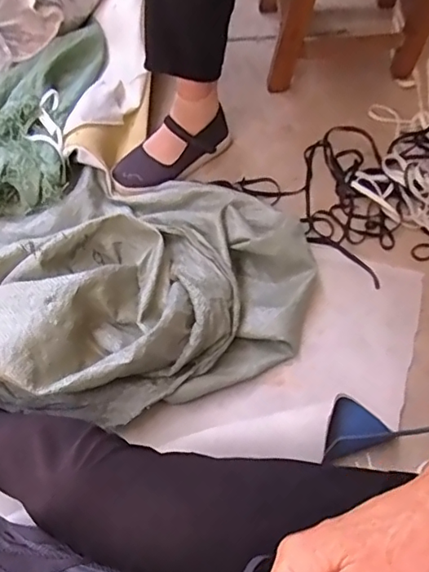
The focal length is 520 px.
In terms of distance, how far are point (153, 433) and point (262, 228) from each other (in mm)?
392

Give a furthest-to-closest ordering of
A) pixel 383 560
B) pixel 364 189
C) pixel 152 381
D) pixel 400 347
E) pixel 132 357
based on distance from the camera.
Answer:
pixel 364 189 → pixel 400 347 → pixel 152 381 → pixel 132 357 → pixel 383 560

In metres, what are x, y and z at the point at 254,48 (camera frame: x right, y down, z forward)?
(0.070, -0.484, 1.254)

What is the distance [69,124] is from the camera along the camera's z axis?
3.199ft

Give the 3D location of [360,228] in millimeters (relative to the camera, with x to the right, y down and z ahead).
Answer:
(242, -86, 975)

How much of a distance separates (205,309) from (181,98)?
405 mm

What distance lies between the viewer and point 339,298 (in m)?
0.91

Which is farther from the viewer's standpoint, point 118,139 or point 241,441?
point 118,139

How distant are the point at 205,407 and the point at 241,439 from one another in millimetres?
92

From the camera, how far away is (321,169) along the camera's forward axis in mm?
1049

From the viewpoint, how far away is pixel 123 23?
47.31 inches

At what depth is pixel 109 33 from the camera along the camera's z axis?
3.994ft

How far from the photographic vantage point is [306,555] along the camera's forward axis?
243mm

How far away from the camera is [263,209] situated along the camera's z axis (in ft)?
3.00

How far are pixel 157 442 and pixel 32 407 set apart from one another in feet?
0.65

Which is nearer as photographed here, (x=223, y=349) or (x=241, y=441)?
(x=241, y=441)

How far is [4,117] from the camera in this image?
37.95 inches

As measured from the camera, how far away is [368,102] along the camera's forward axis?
1180 mm

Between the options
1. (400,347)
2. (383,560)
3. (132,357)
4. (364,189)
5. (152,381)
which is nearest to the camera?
(383,560)

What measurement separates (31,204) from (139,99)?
0.32 metres

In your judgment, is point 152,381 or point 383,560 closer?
point 383,560

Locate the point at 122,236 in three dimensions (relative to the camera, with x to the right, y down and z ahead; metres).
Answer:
(-0.153, -0.074, 0.861)

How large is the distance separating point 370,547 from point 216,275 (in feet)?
1.89
